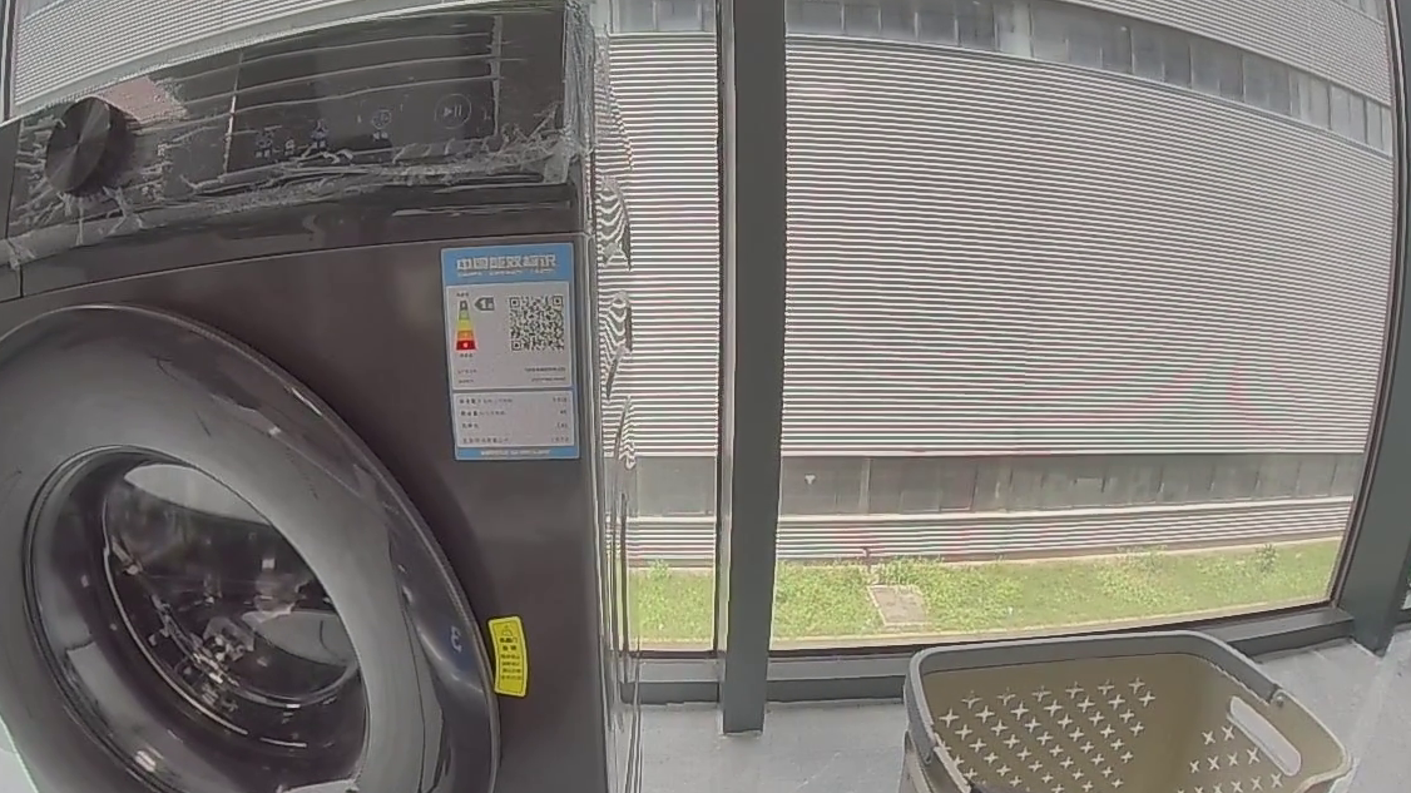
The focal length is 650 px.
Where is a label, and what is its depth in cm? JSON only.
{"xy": [509, 350], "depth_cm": 31.8}
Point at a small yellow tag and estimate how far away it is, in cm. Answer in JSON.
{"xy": [509, 657], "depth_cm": 36.7}
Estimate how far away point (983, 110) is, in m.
0.823
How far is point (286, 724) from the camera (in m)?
0.451
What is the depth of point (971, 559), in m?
1.039
